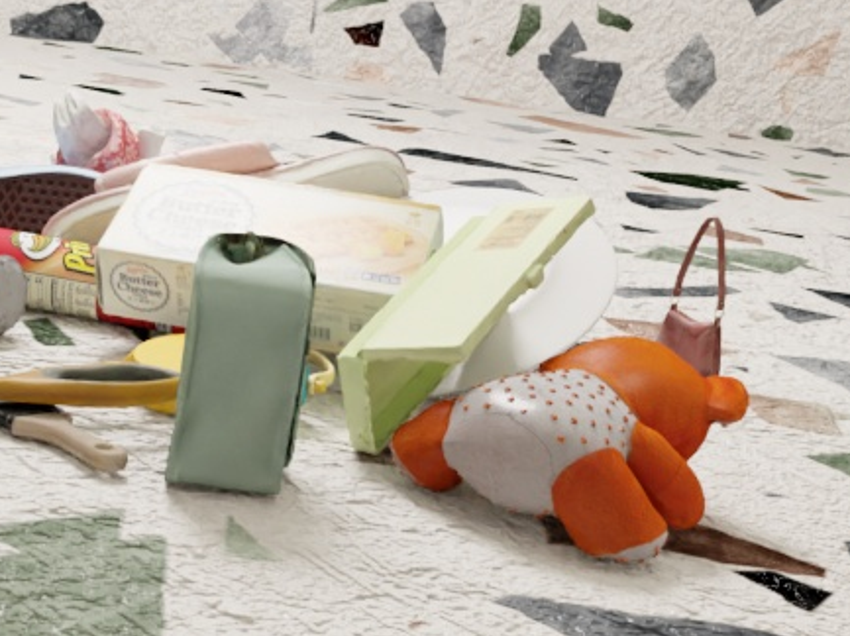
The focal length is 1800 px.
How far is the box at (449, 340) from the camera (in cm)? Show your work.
Opposite edges: (584, 197), (350, 441)
True size ≈ 19.8 cm
Apparent size = √((584 - 350)² + (441 - 197)²) = 338 px
Distance from the camera = focal length · true size / apparent size = 1800 · 19.8 / 338 = 105.4 cm
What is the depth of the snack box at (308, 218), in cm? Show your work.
Opposite edges: (102, 233), (412, 275)
True size ≈ 20.2 cm
Apparent size = √((412 - 102)² + (275 - 233)²) = 313 px
Distance from the camera = focal length · true size / apparent size = 1800 · 20.2 / 313 = 116.2 cm
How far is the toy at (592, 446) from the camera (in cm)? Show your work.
Opposite edges: (426, 405), (702, 517)
True size ≈ 16.1 cm
Apparent size = √((702 - 426)² + (517 - 405)²) = 298 px
Distance from the camera = focal length · true size / apparent size = 1800 · 16.1 / 298 = 97.2 cm
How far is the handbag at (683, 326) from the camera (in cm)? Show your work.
Opposite edges: (713, 216), (700, 374)
True size ≈ 11.5 cm
Apparent size = √((713 - 700)² + (374 - 216)²) = 159 px
Distance from the camera = focal length · true size / apparent size = 1800 · 11.5 / 159 = 130.2 cm
